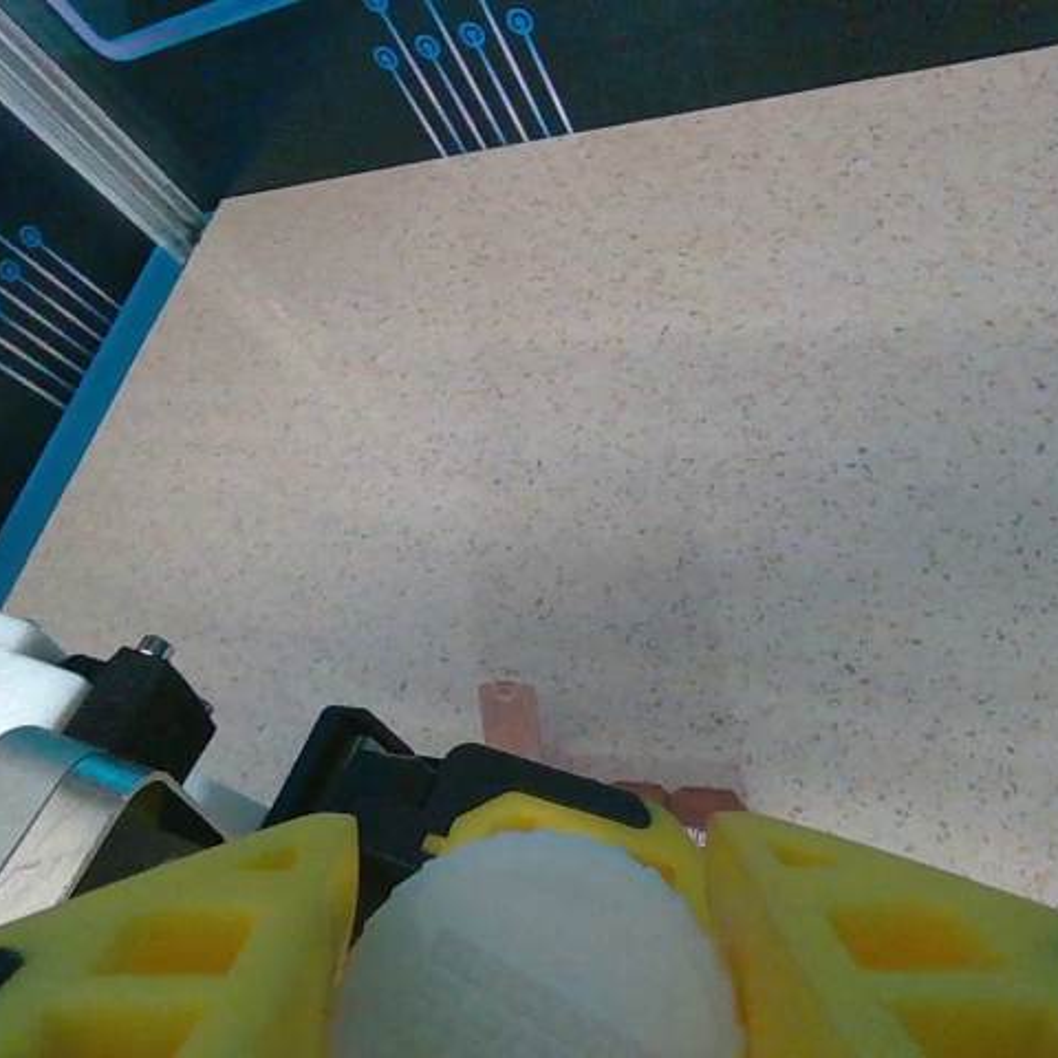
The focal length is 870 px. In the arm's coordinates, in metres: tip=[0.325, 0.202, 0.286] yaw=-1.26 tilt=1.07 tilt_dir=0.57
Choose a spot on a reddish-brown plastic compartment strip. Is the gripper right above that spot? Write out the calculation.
Reddish-brown plastic compartment strip: pixel (512, 713)
Going straight down, the gripper lands at: (536, 858)
Gap right in the image ≈ -0.119 m
Gap up in the image ≈ 0.113 m
Image right, in the arm's axes = (cos(yaw), sin(yaw)) = (cos(-1.26), sin(-1.26)) = (0.306, -0.952)
Image up, in the arm's axes = (-sin(yaw), cos(yaw)) = (0.952, 0.306)
Move = gap right × image right + gap up × image up = -0.119 × (0.306, -0.952) + 0.113 × (0.952, 0.306) = (0.071, 0.148) m
New position = tip + move = (0.325, 0.202) + (0.071, 0.148) = (0.396, 0.350) m
Distance to move = √(0.071² + 0.148²) = 0.164 m
Lined up (within 0.02 m)? 0.164 ≥ 0.02, so no
